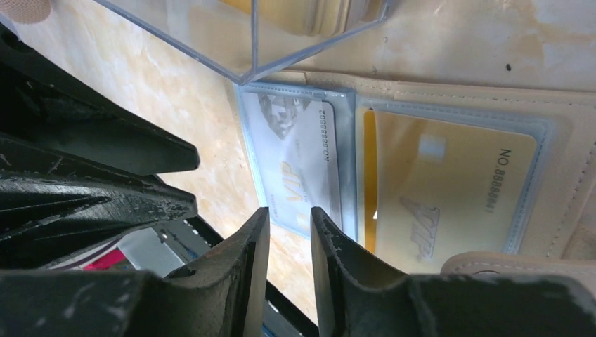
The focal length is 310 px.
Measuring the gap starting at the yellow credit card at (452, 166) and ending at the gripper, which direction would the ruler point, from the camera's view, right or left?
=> left
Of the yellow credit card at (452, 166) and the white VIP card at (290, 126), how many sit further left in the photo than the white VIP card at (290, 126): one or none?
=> none
